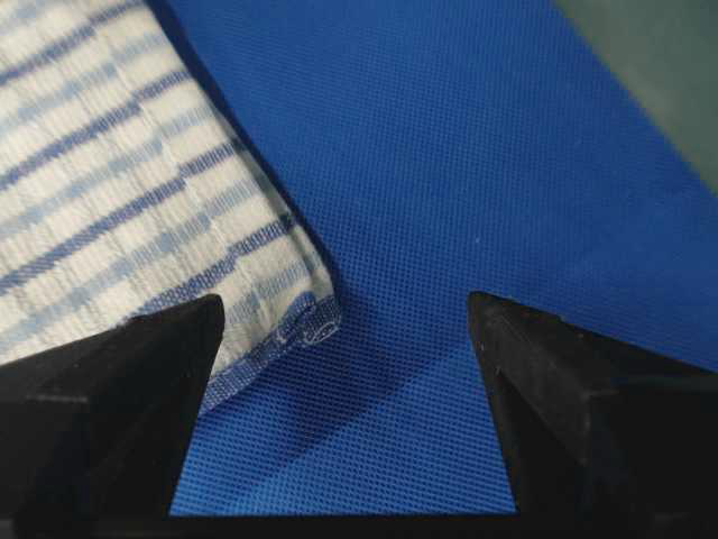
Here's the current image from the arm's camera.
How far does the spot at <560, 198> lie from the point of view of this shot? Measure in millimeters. About 210 millimeters.
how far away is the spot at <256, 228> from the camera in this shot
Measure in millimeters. Its depth is about 197 millimeters.
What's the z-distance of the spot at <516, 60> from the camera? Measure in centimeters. Approximately 22.4 centimeters.
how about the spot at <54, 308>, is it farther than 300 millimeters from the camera no
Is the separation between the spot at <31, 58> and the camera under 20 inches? yes
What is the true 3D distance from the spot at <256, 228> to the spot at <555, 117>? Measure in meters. 0.096 meters
